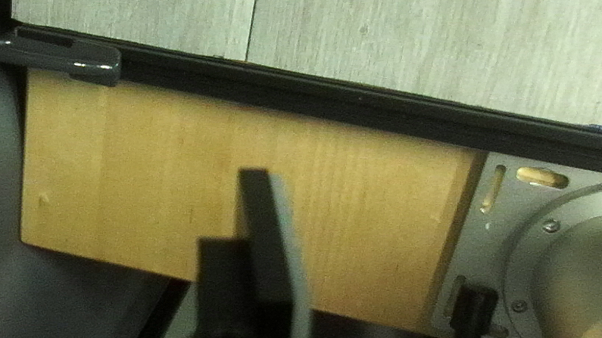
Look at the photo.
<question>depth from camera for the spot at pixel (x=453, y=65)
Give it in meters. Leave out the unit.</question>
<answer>0.496</answer>
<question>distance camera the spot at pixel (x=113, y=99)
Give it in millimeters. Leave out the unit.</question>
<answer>526</answer>
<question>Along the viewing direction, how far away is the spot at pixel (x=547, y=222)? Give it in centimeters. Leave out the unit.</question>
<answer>51.1</answer>
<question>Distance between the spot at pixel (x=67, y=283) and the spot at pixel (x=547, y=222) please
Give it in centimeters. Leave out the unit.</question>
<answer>36.2</answer>
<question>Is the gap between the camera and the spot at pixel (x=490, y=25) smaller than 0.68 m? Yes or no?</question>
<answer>yes</answer>
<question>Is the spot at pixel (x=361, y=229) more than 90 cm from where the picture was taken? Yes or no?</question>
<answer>no</answer>
